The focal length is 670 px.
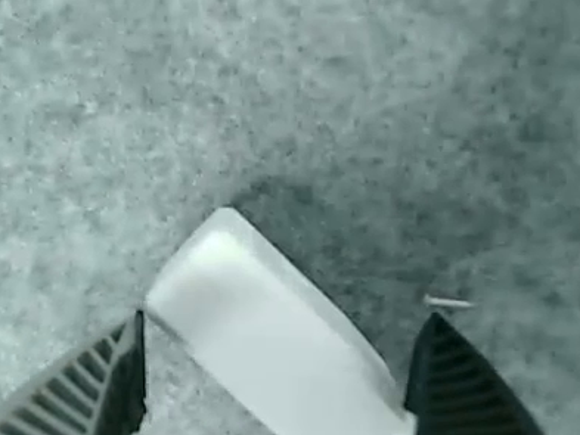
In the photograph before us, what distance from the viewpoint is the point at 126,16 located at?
0.126 metres

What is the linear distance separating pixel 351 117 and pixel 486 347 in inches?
2.05

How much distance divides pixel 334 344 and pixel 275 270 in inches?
0.62

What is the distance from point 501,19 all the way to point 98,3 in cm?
7.5

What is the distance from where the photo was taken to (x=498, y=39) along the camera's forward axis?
0.131 m

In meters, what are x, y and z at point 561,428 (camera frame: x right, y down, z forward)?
(0.053, 0.042, 0.142)

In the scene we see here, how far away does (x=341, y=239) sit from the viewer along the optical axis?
133 millimetres

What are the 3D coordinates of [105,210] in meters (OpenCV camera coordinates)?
(-0.036, -0.001, 0.130)

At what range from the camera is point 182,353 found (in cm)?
13.2

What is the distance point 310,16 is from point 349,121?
0.82 inches

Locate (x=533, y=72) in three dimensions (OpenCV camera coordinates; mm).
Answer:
(45, -27, 132)

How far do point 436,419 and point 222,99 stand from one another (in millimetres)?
68

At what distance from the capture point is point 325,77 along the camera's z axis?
13.0cm

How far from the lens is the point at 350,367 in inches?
4.48

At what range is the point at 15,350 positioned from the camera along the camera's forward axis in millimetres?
132

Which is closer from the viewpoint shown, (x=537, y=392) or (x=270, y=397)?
(x=270, y=397)

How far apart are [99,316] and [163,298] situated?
28mm

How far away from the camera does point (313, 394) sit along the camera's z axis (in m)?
0.114

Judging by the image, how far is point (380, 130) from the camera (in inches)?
5.17
